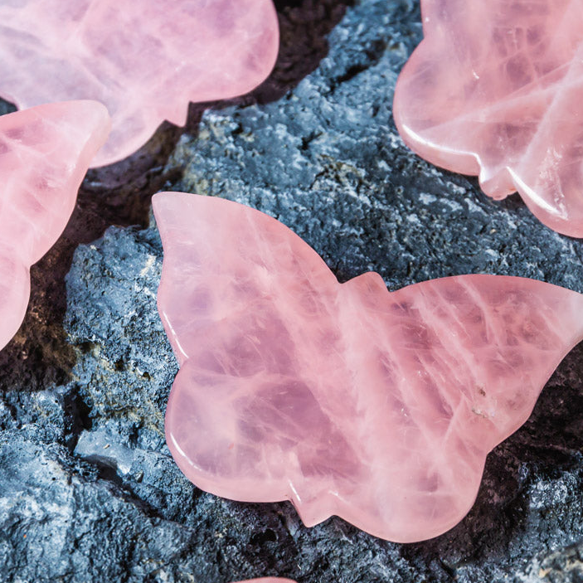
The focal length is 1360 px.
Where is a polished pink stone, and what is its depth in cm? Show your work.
Location: (346, 371)
Edge pixels: (167, 332), (528, 415)
Span in pixels = √((528 − 167)² + (415 − 332)²) = 370 px
True span ≈ 4.0 cm
Distance = focal length × true span / span in pixels = 1360 × 4.0 / 370 = 14.7 cm
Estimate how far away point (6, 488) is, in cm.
14.8
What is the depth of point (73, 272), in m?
0.161
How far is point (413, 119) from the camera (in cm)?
16.3
